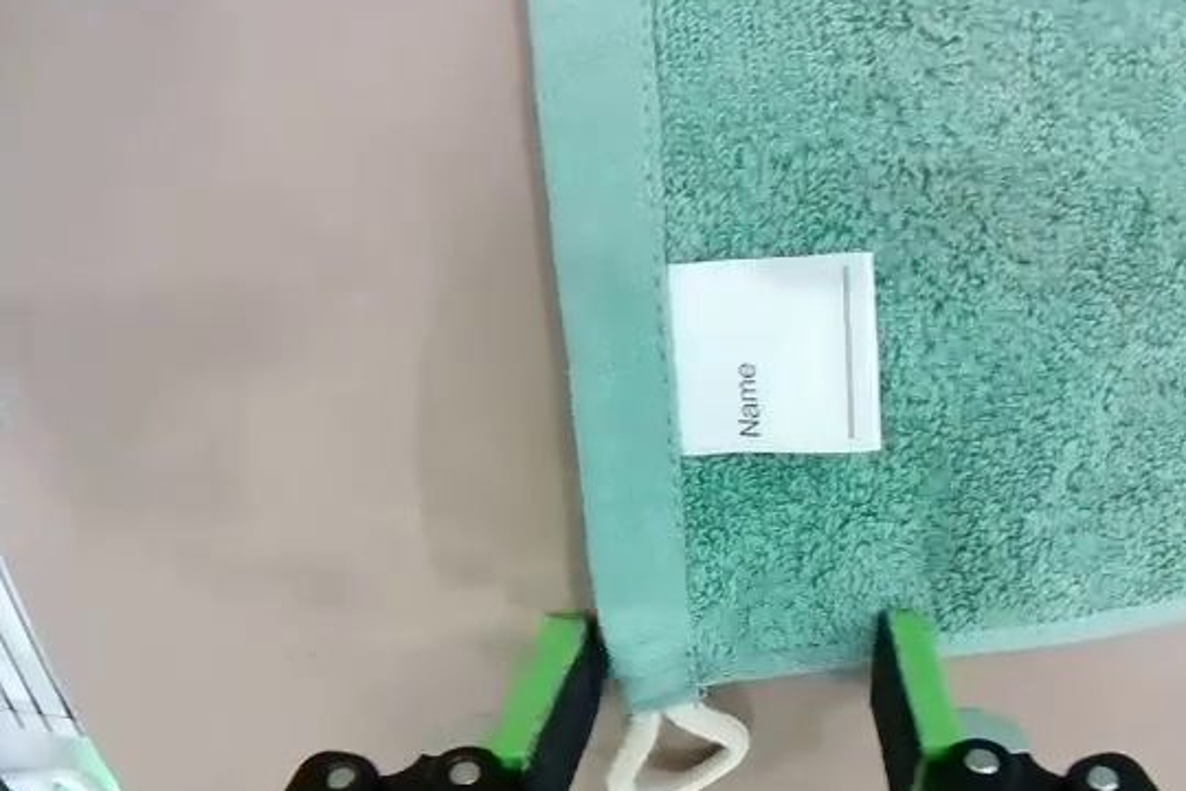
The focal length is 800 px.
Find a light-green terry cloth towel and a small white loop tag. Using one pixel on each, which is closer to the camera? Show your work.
Light-green terry cloth towel: at (1105, 130), depth ≈ 11.4 cm
Small white loop tag: at (642, 789), depth ≈ 16.0 cm
Compare the depths: 11.4 < 16.0
Closer: light-green terry cloth towel
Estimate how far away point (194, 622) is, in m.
0.143
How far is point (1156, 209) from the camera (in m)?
0.119
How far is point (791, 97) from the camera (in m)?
0.111
